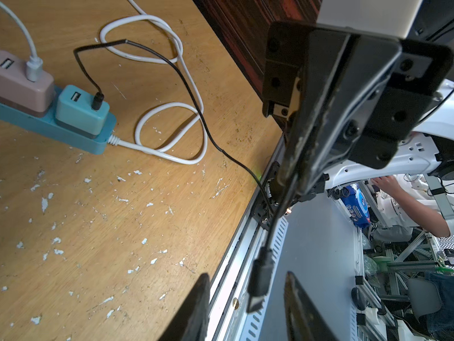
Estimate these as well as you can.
Looking at the gripper, is the teal adapter off to its left or its right?
left
In this image, is the teal power strip less than 700 mm from the tips of the fingers?
yes
Question for the scene: gripper goes 280 mm ahead in its facing direction — is the teal adapter still beyond it?
no
